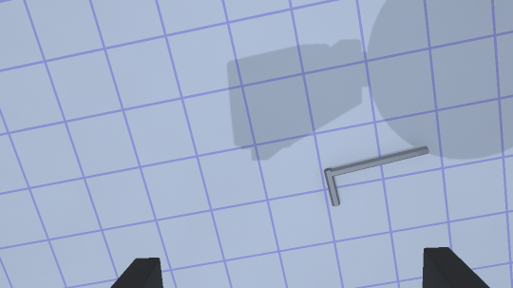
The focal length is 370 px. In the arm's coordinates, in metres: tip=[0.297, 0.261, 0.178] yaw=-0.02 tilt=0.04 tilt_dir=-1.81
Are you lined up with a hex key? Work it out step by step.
Hex key: at (364, 165)
Going straight down, the gripper lands at: (289, 176)
Gap right in the image ≈ 0.036 m
Gap up in the image ≈ 0.006 m
Image right, in the arm's axes = (cos(yaw), sin(yaw)) = (cos(-0.02), sin(-0.02)) = (1.000, -0.020)
Image up, in the arm's axes = (-sin(yaw), cos(yaw)) = (0.020, 1.000)
Move = gap right · image right + gap up · image up = 0.036 · (1.000, -0.020) + 0.006 · (0.020, 1.000) = (0.036, 0.005) m
New position = tip + move = (0.297, 0.261) + (0.036, 0.005) = (0.333, 0.266) m
Length of the move = √(0.036² + 0.005²) = 0.036 m
Lined up (within 0.02 m)? 0.036 ≥ 0.02, so no
